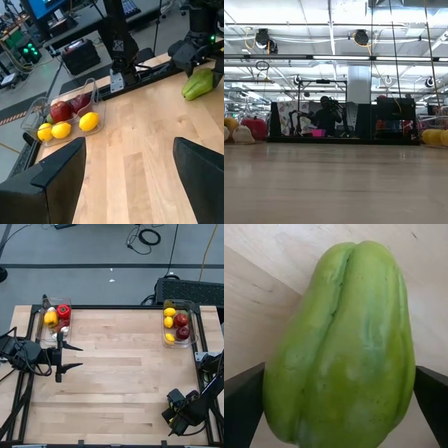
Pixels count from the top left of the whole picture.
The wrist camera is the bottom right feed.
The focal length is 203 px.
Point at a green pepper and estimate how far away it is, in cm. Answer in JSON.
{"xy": [339, 342], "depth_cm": 8.0}
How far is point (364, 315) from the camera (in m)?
0.08
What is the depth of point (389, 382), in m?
0.08
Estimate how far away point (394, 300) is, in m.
0.09
